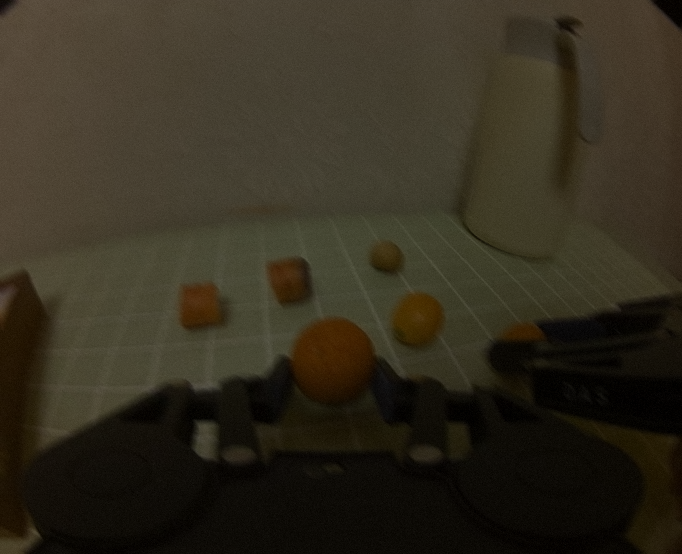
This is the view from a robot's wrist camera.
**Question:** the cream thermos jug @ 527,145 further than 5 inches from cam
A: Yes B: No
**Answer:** A

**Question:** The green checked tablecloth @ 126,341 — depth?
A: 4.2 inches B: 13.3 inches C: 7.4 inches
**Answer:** C

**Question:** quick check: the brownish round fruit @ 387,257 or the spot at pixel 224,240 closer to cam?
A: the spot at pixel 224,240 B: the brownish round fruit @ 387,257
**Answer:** B

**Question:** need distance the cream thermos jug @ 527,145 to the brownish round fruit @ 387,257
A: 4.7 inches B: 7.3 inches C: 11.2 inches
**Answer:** B

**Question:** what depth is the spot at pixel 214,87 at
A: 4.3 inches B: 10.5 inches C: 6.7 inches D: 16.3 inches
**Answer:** B

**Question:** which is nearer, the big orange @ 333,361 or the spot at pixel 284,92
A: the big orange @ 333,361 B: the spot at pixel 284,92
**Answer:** A

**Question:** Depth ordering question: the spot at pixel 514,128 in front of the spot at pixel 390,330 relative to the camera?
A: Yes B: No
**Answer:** B

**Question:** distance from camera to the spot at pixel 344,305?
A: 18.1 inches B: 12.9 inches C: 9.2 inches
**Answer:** C

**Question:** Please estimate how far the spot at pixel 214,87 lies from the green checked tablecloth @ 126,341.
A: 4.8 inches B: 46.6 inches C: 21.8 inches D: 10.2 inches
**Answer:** D

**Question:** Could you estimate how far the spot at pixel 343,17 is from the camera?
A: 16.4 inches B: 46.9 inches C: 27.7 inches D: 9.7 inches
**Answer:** D

